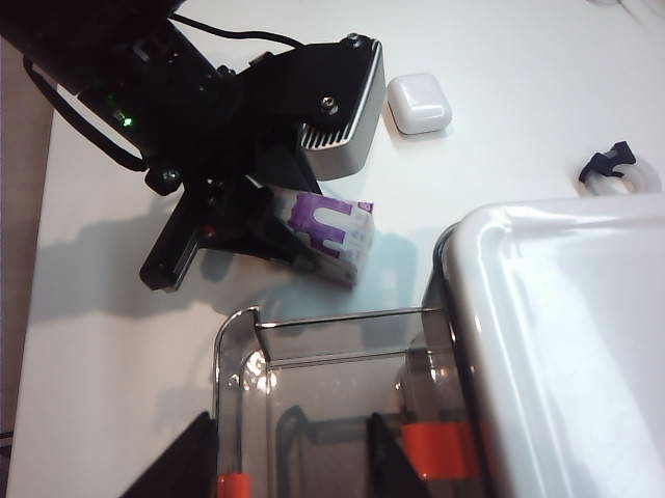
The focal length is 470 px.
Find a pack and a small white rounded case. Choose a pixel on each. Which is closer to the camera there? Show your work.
Pack: at (335, 230), depth ≈ 26.5 cm
Small white rounded case: at (420, 102), depth ≈ 36.9 cm
Comparison: 26.5 < 36.9
Closer to the camera: pack
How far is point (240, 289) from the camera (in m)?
0.307
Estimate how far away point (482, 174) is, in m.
0.359
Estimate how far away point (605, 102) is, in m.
0.400
